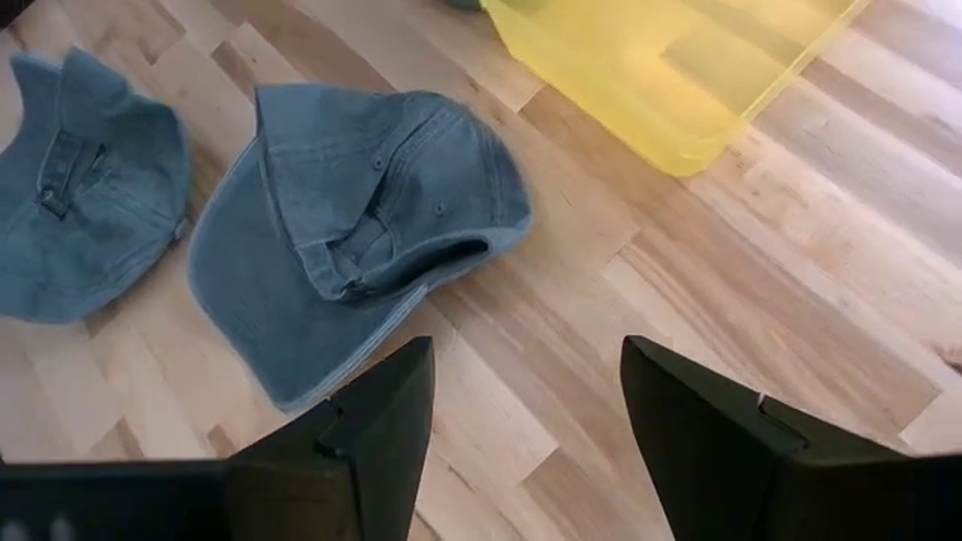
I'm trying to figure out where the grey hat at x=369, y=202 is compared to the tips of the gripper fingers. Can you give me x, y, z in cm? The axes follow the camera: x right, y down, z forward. (-9.3, -6.7, 22.2)
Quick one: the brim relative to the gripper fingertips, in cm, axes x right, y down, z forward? (-13.2, 2.5, 21.1)
